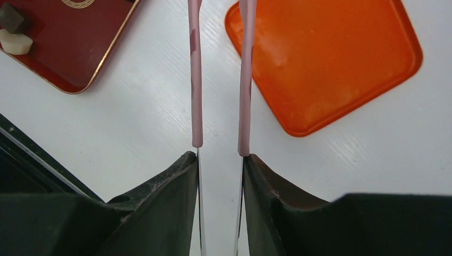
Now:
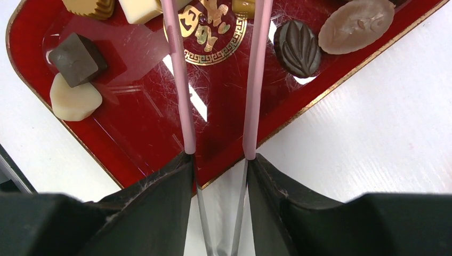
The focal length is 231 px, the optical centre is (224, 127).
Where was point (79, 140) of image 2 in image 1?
[23, 65]
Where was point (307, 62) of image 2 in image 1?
out of view
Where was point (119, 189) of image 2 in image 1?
[57, 98]
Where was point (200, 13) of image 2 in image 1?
out of view
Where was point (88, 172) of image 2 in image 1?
[36, 93]
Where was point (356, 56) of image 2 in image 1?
out of view
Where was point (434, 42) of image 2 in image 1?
out of view
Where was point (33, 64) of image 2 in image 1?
out of view
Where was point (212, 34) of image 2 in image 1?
out of view
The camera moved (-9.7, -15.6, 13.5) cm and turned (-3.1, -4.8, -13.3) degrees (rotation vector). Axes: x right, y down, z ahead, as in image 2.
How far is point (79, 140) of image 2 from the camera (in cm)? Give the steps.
In image 1: (23, 65)
Lens distortion: small
Corrected for the turn = (23, 65) rotated by (3.1, 4.8, 13.3) degrees = (71, 15)
Shift in y = 15 − 140 = -125 px
Pixels from centre = 15 − 127 = -112 px
Depth = (focal length × move down − pixels from centre × move ahead) ÷ shift = (231 × (-15.6) − (-112) × 13.5) ÷ (-125) = (-3603.6 − (-1512)) ÷ (-125) = -2091.6 ÷ (-125) = 16.7 cm
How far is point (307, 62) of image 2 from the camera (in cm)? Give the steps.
In image 1: out of view, so can't triangulate
Estimated depth ≈ 13.0 cm
